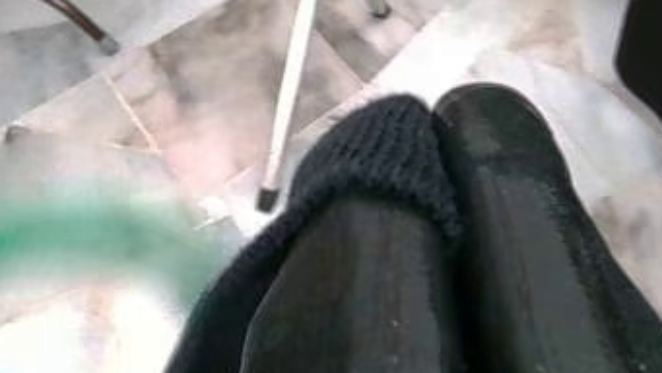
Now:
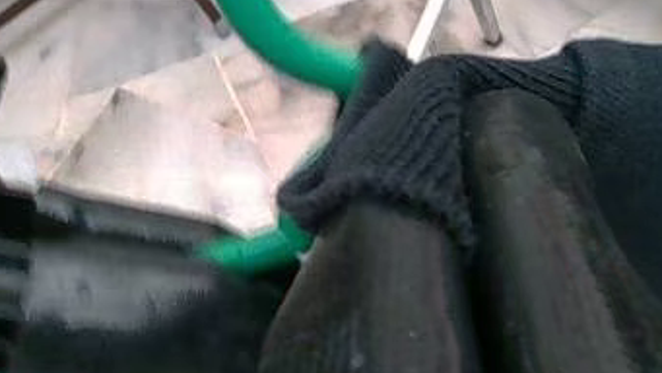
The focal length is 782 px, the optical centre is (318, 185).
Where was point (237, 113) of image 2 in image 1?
[137, 129]
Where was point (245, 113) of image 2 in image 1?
[145, 128]
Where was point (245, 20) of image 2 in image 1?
moved
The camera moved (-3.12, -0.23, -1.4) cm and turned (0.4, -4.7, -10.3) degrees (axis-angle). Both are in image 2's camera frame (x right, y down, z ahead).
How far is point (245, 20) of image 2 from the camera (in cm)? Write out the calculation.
In image 1: it moved, so can't triangulate
Estimated depth: about 9.5 cm
